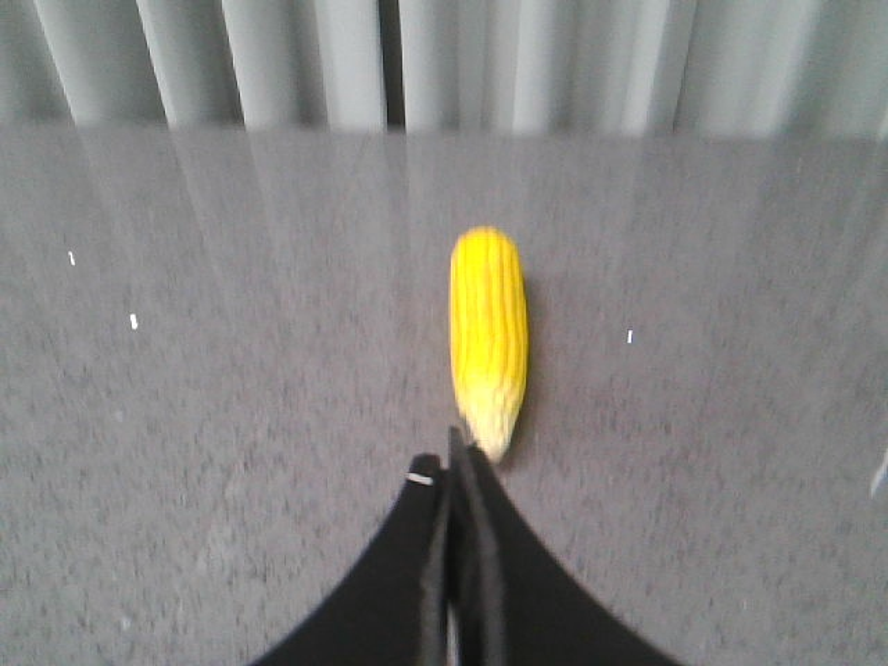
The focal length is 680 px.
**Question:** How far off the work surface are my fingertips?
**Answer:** The drop is 19.7 cm.

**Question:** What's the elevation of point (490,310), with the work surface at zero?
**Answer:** Its height is 4.5 cm.

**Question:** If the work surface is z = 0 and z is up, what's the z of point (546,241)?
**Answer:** It's 0.0 cm up.

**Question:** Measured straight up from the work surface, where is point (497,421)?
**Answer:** Its height is 3.1 cm.

